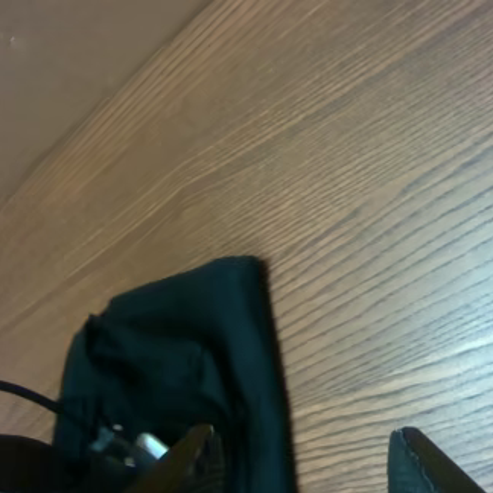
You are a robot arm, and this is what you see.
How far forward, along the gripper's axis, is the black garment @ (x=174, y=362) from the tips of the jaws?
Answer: 27.5 cm
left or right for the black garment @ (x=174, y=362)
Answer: left
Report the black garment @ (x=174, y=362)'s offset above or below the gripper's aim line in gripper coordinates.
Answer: 17.2 cm down
